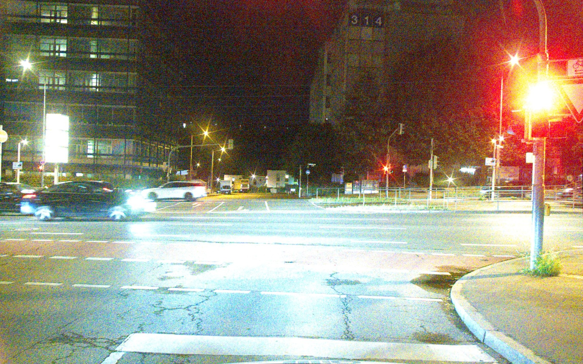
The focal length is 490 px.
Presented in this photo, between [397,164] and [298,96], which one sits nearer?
[298,96]

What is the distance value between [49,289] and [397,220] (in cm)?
1450

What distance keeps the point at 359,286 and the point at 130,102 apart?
185 feet

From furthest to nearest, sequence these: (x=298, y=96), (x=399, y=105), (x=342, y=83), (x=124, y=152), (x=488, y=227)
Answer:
(x=342, y=83) > (x=124, y=152) > (x=399, y=105) > (x=298, y=96) > (x=488, y=227)

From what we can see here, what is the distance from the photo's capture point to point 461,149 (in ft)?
167

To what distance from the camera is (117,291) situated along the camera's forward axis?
6766 millimetres

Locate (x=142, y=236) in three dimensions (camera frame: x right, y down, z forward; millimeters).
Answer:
(-4161, 1490, 13309)

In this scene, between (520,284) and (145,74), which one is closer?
(520,284)

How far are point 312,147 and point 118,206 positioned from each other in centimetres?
4082

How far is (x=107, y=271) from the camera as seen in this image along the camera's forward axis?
823 cm

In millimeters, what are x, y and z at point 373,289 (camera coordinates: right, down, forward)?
(1171, 1586, 7397)

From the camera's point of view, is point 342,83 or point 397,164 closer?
point 397,164

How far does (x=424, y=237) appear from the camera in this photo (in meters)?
14.5

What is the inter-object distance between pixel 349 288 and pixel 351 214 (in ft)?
48.8

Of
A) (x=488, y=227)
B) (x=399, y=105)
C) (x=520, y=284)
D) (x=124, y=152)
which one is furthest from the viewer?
(x=124, y=152)

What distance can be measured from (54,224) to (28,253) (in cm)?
773

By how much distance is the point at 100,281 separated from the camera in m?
7.37

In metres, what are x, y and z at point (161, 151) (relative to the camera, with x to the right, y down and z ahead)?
(-20.34, -3.95, 74.06)

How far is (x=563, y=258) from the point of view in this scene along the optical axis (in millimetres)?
10397

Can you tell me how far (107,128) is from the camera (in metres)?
58.9

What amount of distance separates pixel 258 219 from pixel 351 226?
14.3 ft

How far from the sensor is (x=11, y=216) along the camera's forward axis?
21.7 meters

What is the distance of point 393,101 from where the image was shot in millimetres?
56486
